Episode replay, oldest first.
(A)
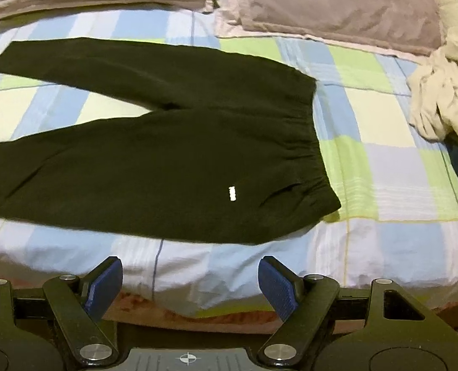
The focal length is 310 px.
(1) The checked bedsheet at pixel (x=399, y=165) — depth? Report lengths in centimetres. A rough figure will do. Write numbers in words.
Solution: Fifty-seven centimetres
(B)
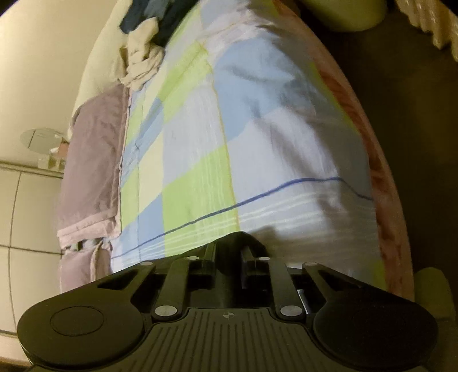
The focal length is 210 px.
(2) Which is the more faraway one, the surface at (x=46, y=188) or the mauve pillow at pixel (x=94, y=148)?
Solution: The surface at (x=46, y=188)
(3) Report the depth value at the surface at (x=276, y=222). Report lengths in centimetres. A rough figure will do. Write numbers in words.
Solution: Eighteen centimetres
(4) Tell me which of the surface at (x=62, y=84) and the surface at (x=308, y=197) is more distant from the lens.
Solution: The surface at (x=62, y=84)
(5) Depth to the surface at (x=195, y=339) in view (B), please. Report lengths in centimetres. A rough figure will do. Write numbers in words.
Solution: Five centimetres
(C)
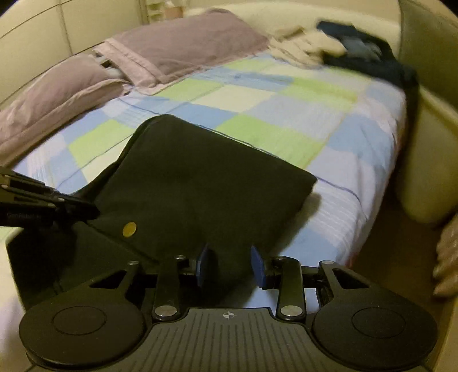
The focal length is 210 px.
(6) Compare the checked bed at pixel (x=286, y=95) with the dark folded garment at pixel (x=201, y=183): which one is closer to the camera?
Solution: The dark folded garment
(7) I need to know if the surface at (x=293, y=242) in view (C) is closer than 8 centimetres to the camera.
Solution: No
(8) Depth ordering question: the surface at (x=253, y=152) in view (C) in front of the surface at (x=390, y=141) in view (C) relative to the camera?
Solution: Yes
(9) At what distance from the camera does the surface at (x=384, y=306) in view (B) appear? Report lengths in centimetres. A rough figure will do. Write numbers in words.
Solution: Five centimetres
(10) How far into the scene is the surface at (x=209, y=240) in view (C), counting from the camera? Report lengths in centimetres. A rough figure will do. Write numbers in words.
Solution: Sixteen centimetres
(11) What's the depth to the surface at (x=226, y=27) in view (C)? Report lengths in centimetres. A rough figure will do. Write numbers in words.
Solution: Eighty centimetres
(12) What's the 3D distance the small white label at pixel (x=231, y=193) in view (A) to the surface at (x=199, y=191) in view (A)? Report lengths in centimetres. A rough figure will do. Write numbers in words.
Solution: Five centimetres
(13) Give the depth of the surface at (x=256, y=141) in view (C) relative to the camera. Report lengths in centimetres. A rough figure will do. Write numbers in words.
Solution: Thirty-two centimetres
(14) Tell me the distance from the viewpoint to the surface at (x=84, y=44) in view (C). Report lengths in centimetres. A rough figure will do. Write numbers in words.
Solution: One hundred thirty-one centimetres
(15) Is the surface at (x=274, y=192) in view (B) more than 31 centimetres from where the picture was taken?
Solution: No
